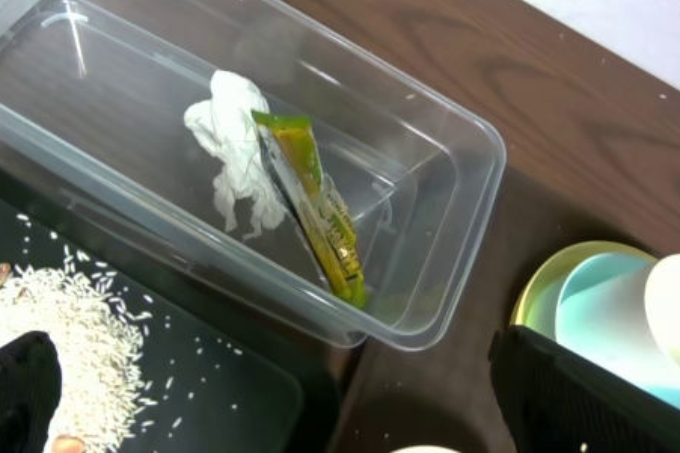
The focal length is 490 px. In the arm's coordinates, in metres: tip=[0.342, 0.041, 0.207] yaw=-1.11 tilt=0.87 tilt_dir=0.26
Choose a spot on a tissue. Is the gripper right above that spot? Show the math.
Tissue: pixel (219, 123)
Where the gripper would land: (185, 374)
Error right in the picture ≈ 0.008 m
Error up in the picture ≈ 0.146 m
Picture right, in the arm's axes = (cos(yaw), sin(yaw)) = (cos(-1.11), sin(-1.11)) = (0.445, -0.896)
Picture up, in the arm's axes = (-sin(yaw), cos(yaw)) = (0.896, 0.445)
Move = error right × picture right + error up × picture up = 0.008 × (0.445, -0.896) + 0.146 × (0.896, 0.445) = (0.134, 0.058) m
New position = tip + move = (0.342, 0.041) + (0.134, 0.058) = (0.476, 0.099) m
Length of the move = √(0.134² + 0.058²) = 0.146 m
Lined up (within 0.02 m)? 0.146 ≥ 0.02, so no
